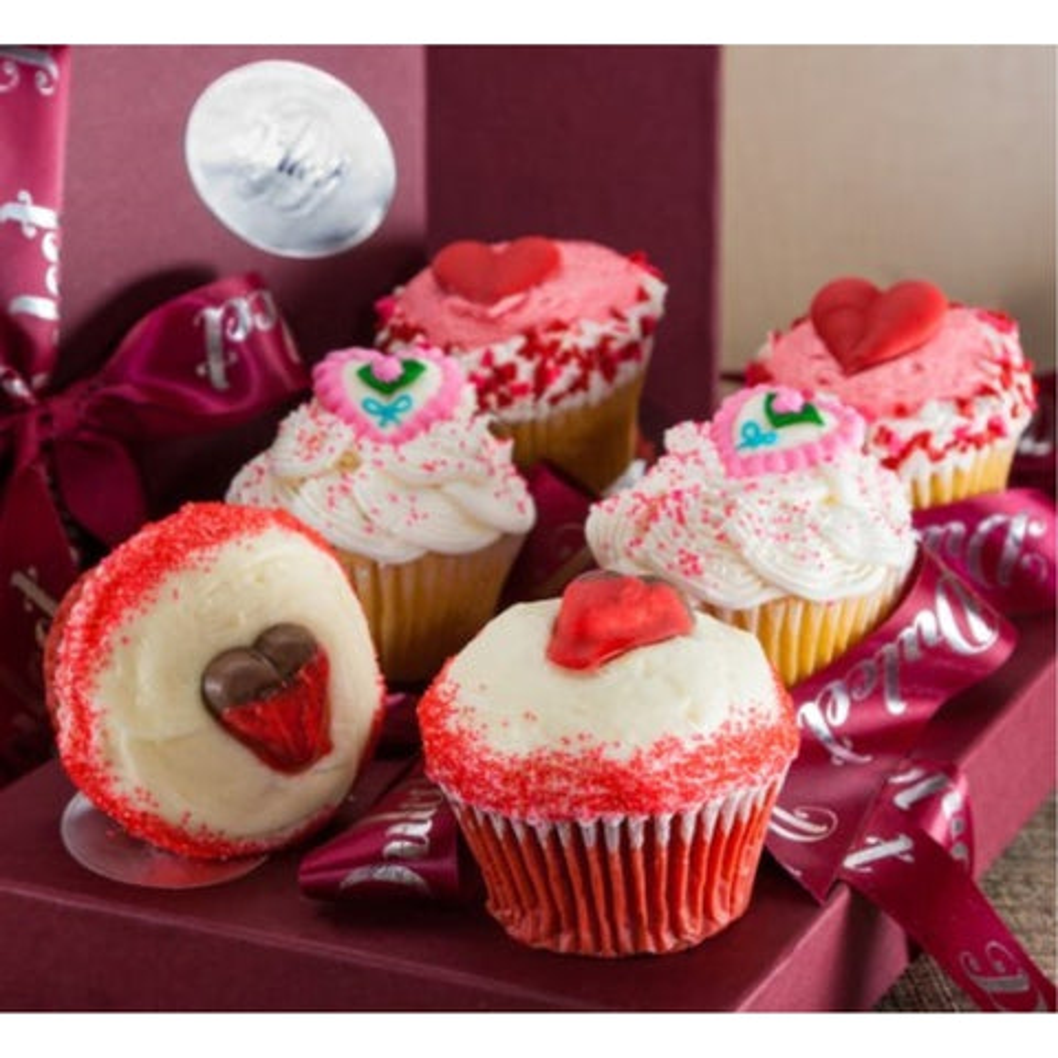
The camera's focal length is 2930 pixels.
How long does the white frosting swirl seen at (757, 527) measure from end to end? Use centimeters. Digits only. 6.9
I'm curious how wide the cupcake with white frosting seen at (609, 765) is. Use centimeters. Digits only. 7.1
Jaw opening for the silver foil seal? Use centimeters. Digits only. 5.3
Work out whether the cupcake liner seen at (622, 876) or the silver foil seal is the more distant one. silver foil seal
